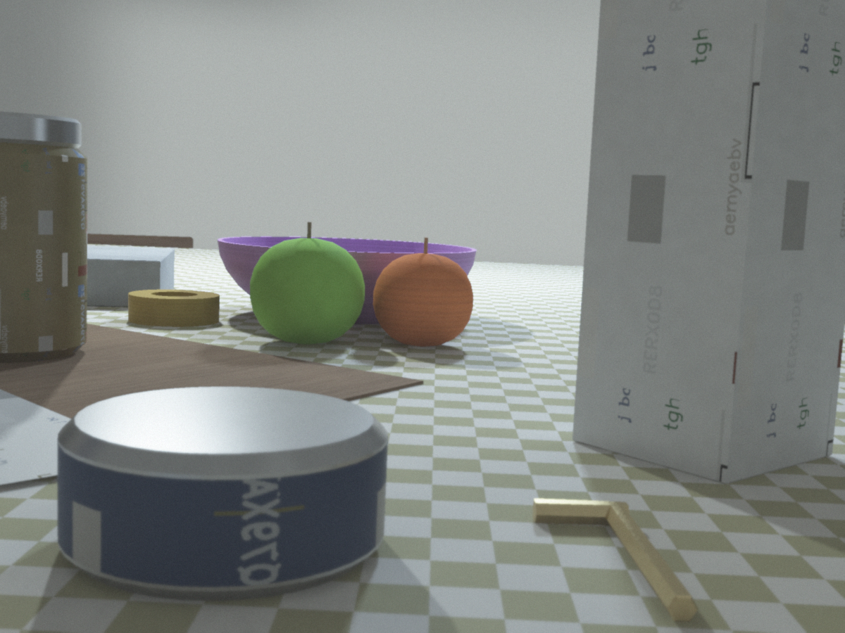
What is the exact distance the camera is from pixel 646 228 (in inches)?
14.29

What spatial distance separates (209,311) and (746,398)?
427mm

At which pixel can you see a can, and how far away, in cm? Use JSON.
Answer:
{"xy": [220, 491], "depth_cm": 22.1}

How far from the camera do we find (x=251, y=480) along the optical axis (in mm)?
222

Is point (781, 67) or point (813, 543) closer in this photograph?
point (813, 543)

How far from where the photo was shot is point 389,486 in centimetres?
32.4

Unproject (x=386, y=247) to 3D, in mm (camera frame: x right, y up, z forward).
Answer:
(-30, 59, 844)

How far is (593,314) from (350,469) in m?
0.173

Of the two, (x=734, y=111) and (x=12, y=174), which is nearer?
(x=734, y=111)

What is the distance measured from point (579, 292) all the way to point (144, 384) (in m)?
0.665

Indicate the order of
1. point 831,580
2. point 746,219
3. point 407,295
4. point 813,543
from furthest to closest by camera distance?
point 407,295, point 746,219, point 813,543, point 831,580

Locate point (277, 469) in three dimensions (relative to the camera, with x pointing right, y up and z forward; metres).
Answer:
(-0.033, -0.035, 0.224)

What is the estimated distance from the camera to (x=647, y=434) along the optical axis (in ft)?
1.203

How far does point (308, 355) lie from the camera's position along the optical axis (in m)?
0.574

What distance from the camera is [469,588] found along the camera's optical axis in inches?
9.52

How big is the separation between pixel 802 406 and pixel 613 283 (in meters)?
0.084

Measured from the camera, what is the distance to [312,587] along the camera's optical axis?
0.781 ft

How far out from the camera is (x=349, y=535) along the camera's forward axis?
0.787 ft
